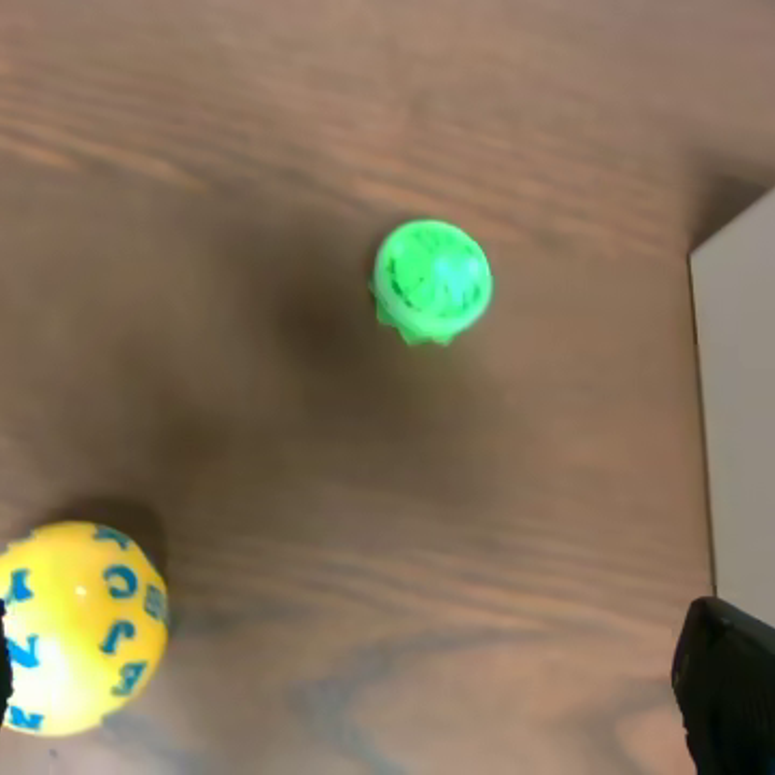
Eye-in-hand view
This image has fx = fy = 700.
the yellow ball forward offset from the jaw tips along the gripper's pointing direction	8.1 cm
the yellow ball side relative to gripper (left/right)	Left
